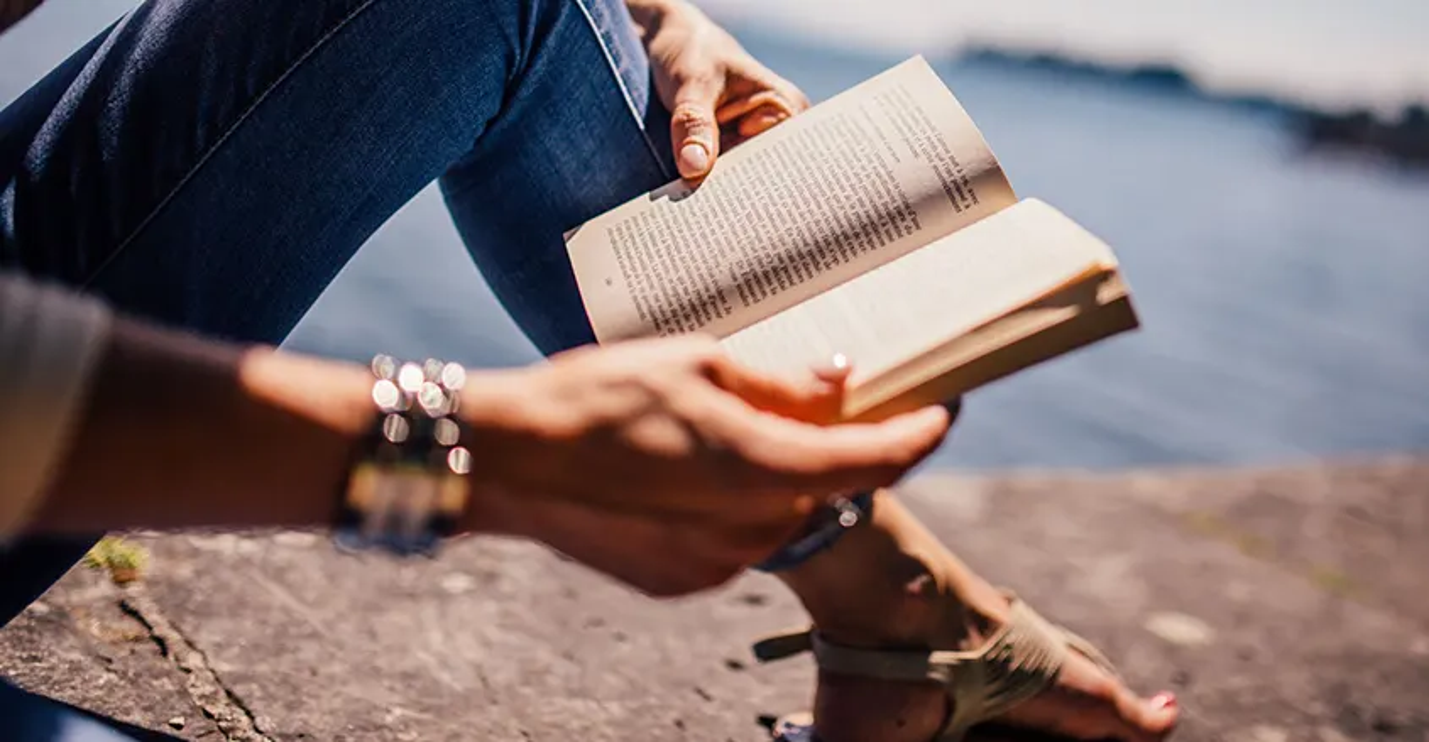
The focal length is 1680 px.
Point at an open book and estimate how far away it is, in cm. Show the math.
Pixel: (856, 256)
Edges: (567, 240), (1115, 266)
Span in pixels = sqrt((1115 - 567)^2 + (266 - 240)^2) = 549 px
Actual span: about 23.4 cm
Distance from the camera = focal length * actual span / span in pixels = 1680 * 23.4 / 549 = 71.6 cm
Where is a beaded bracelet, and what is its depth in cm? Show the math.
Pixel: (408, 462)
Edges: (388, 550), (430, 359)
Span in pixels = sqrt((430 - 388)^2 + (550 - 359)^2) = 196 px
Actual span: about 6.0 cm
Distance from the camera = focal length * actual span / span in pixels = 1680 * 6.0 / 196 = 51.4 cm
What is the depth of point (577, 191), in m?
0.818
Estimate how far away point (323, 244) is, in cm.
72.5
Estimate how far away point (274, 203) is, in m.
0.698
